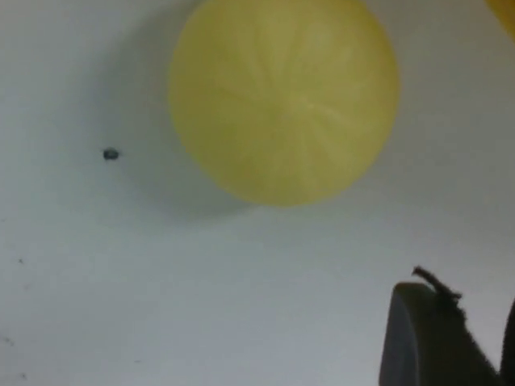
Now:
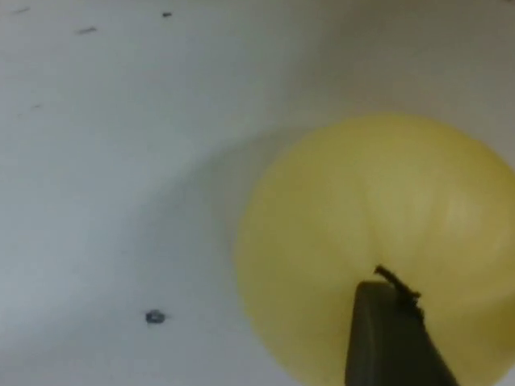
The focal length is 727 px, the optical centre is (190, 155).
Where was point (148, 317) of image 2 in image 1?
[105, 154]
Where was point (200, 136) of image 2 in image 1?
[140, 5]
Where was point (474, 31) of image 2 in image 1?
out of view
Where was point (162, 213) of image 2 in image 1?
[112, 68]
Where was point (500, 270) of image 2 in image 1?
[352, 75]
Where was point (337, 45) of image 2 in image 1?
out of view
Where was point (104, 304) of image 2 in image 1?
[69, 143]
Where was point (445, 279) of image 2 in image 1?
[311, 82]
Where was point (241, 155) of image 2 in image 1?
[172, 19]
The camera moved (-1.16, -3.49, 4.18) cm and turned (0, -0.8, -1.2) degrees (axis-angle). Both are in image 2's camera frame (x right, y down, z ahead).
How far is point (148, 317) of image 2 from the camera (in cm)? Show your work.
Same point in image 1: (105, 154)
Lens distortion: small
With the camera's turn undone = (105, 154) rotated by (0, 0.8, 1.2) degrees = (115, 152)
Shift in y = 152 - 317 = -165 px
Pixels from centre = 152 - 155 = -3 px
Depth = (focal length * move down - pixels from centre * move ahead) / shift = (727 * (-3.49) - (-3) * 4.18) / (-165) = (-2537.23 - (-12.54)) / (-165) = -2524.69 / (-165) = 15.3 cm
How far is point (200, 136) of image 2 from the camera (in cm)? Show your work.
Same point in image 1: (140, 5)
Lens distortion: small
With the camera's turn undone = (140, 5) rotated by (0, 0.8, 1.2) degrees = (153, 4)
Shift in y = 4 - 136 = -132 px
Pixels from centre = 4 - 155 = -151 px
Depth = (focal length * move down - pixels from centre * move ahead) / shift = (727 * (-3.49) - (-151) * 4.18) / (-132) = (-2537.23 - (-631.18)) / (-132) = -1906.05 / (-132) = 14.4 cm
